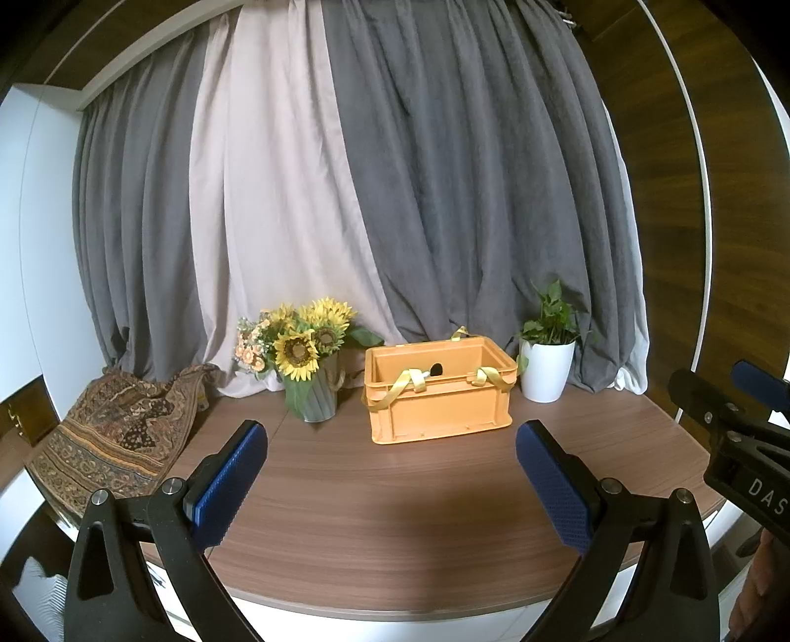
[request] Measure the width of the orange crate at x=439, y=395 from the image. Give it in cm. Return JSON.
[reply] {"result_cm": 29.3}
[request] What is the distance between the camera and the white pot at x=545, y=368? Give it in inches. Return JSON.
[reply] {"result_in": 24.0}
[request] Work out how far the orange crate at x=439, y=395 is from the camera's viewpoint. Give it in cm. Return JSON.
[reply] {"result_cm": 55.0}
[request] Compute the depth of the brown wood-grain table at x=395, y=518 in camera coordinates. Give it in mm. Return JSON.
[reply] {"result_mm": 400}
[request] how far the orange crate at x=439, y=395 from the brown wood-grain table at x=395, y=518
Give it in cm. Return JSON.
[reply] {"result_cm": 23.8}
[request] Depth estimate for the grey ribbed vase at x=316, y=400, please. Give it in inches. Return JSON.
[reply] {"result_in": 25.4}
